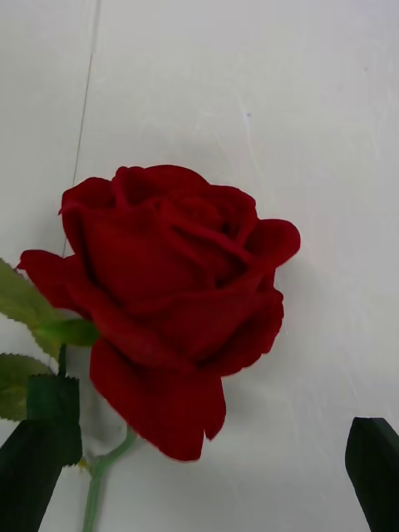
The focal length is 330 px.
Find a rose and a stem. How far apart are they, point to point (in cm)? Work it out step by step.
Rose: pixel (174, 285), depth ≈ 9.0 cm
Stem: pixel (99, 468), depth ≈ 16.3 cm
Offset across the image ≈ 10.6 cm
Depth offset = 16.3 − 9.0 = 7.3 cm
Distance = √(offset across the image² + depth offset²) = √(10.6² + 7.3²) = 12.9 cm
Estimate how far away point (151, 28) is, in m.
0.134
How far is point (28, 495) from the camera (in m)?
0.080
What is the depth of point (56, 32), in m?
0.137
